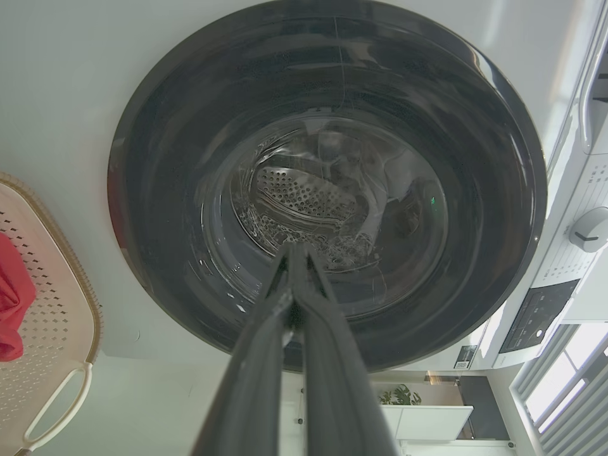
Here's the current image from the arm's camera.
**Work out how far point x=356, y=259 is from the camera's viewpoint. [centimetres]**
~42.1 centimetres

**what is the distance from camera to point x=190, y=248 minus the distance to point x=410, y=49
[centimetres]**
~14.2 centimetres

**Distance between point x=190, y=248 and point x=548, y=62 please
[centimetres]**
~40.2 centimetres

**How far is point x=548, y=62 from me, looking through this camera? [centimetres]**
~26.0 centimetres

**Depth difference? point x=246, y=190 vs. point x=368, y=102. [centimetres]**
~10.1 centimetres

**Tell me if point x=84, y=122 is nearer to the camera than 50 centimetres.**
yes

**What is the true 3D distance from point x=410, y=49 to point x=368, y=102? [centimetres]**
~5.2 centimetres

